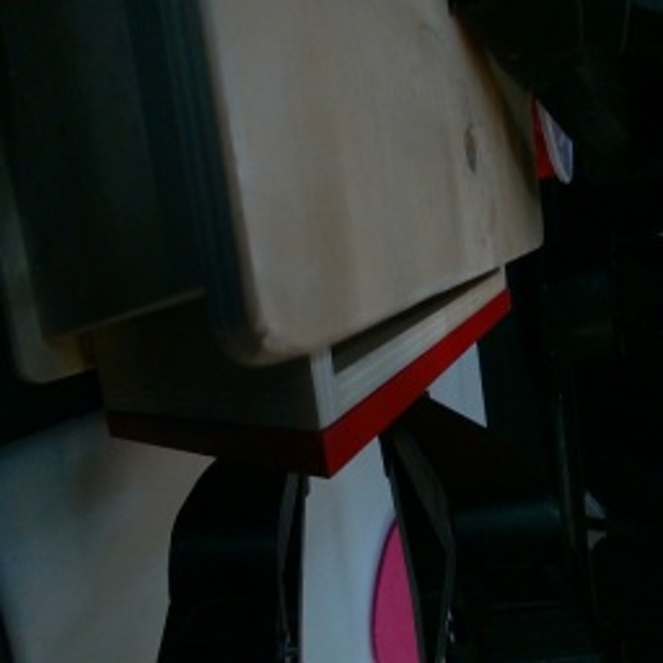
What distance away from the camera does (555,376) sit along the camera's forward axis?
1.697 ft

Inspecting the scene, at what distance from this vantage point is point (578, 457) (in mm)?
628

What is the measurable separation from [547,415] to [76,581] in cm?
54.0

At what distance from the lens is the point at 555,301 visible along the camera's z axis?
47.5 centimetres

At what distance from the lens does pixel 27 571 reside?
10.7 cm

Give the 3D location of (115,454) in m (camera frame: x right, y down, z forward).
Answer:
(-0.068, 0.027, 0.125)

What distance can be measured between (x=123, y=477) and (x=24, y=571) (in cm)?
2.9

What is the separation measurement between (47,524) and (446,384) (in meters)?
0.242

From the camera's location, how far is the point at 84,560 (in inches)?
4.57

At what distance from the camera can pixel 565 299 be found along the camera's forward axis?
472 mm

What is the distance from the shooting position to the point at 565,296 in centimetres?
47.1

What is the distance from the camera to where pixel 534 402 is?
1.589 feet

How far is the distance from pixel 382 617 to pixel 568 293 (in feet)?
1.260

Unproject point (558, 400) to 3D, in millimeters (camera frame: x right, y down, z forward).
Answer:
(303, 64, 543)

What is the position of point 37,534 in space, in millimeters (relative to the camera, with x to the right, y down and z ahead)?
(-81, 40, 109)

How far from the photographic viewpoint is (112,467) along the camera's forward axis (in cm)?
12.4
